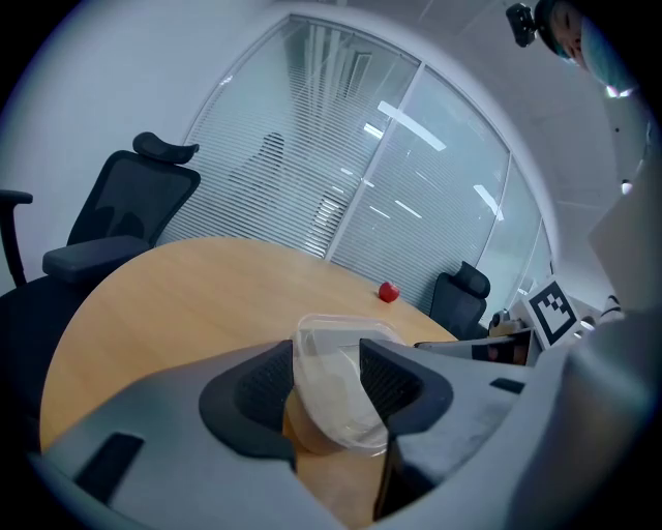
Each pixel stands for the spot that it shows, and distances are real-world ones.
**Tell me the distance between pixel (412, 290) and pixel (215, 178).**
approximately 1437 mm

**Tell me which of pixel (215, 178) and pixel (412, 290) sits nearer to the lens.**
pixel (215, 178)

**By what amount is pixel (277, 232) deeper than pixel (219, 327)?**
approximately 674 mm

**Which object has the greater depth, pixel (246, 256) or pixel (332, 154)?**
pixel (332, 154)

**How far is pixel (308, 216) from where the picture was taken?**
approximately 828 mm

